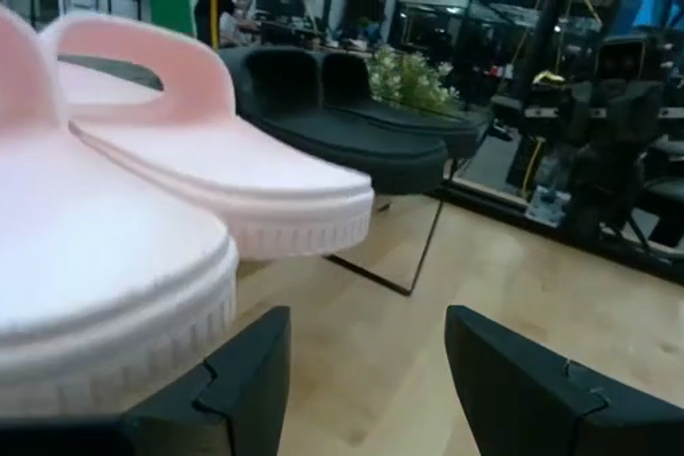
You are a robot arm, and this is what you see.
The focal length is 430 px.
shift to point the jaws at the pink slide at pixel [291, 201] ... left 2.3cm and up 2.0cm
in-plane offset from the gripper's centerline to the wide strap at pixel [89, 34] ... left 11.5cm and up 7.8cm
the pink slide at pixel [291, 201] depth estimate ... 14.4cm
fingertips to the wide strap at pixel [89, 34] along approach axis ... 11.0cm
